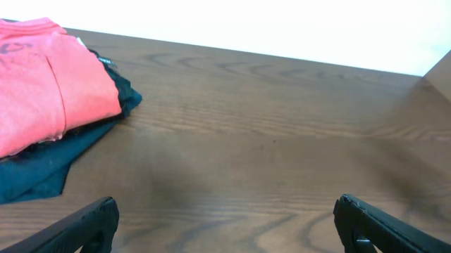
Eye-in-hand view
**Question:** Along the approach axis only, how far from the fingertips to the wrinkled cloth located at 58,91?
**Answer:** The wrinkled cloth located at 58,91: 0.206 metres.

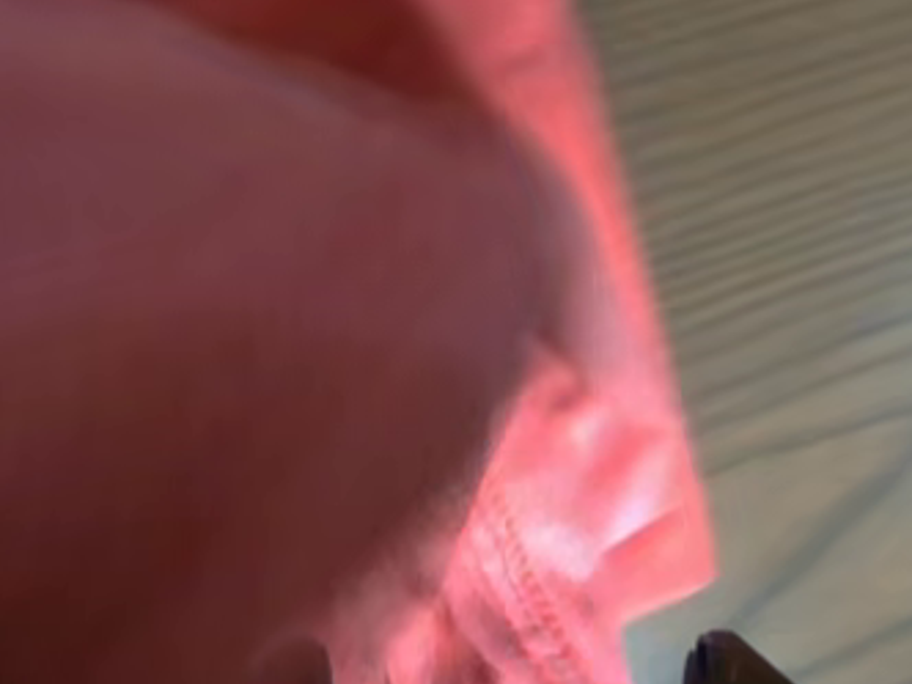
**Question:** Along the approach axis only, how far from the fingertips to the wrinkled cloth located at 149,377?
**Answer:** The wrinkled cloth located at 149,377: 0.069 metres.

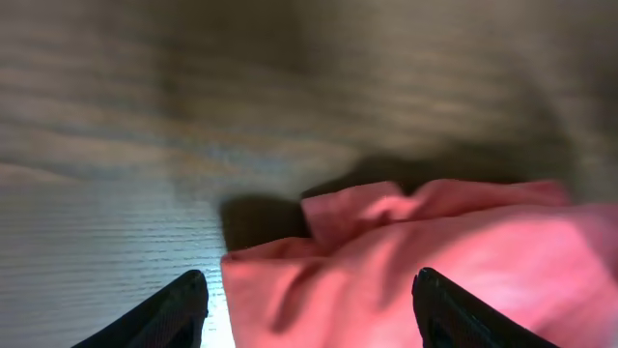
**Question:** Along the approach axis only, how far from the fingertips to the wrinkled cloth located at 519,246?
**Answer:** The wrinkled cloth located at 519,246: 0.067 metres.

